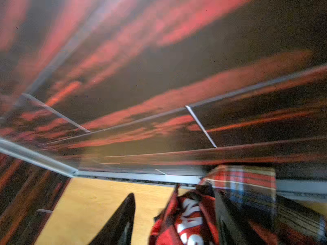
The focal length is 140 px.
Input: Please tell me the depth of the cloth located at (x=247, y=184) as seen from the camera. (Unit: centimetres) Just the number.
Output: 22.1
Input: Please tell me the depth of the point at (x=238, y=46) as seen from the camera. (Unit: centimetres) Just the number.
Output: 9.9
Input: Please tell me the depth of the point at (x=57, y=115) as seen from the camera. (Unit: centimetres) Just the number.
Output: 25.9
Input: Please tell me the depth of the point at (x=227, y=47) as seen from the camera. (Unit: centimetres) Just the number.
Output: 10.1
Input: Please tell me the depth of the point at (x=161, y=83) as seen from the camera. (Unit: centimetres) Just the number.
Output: 14.3
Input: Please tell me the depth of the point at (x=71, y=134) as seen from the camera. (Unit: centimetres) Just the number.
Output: 32.9
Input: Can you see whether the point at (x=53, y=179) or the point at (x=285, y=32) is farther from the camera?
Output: point at (x=53, y=179)
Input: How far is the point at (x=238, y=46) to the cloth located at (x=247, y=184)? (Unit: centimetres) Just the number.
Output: 21.0
